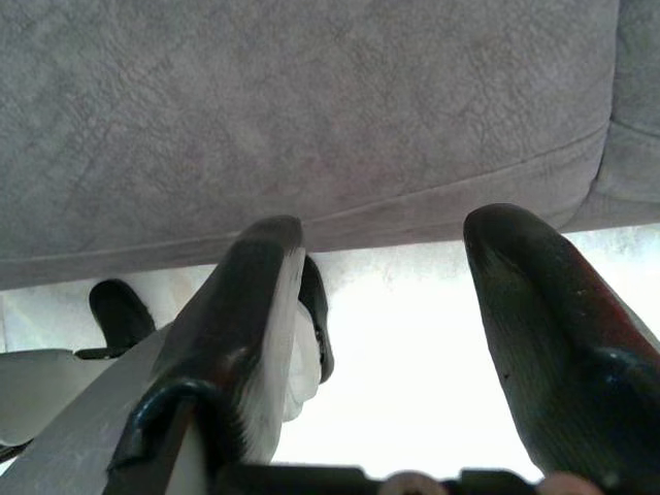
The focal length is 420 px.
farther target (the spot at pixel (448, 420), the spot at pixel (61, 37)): The spot at pixel (448, 420)
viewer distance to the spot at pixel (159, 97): 184 mm
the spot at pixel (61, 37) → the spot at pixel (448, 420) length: 717 mm
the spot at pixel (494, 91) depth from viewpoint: 207 mm
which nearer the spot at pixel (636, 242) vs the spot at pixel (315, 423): The spot at pixel (636, 242)
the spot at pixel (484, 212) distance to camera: 90 mm
